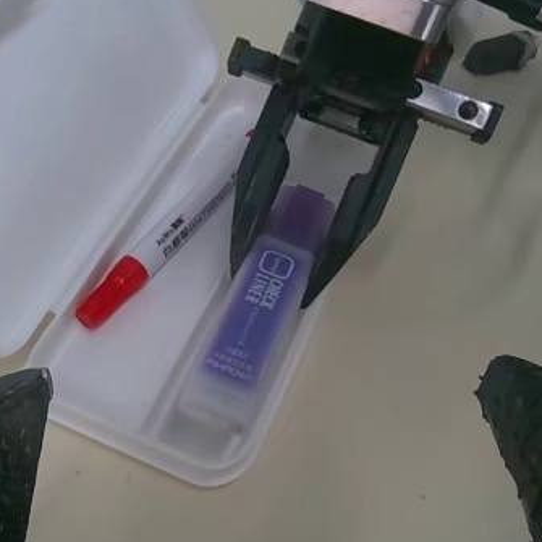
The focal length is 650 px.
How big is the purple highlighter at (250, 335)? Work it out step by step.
Actual size ~ 9.9 cm
Edges: (210, 422), (317, 193)
Apparent size = sqrt((317 - 210)**2 + (422 - 193)**2) = 253 px
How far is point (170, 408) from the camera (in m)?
0.242
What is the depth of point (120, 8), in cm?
27.1
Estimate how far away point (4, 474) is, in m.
0.081
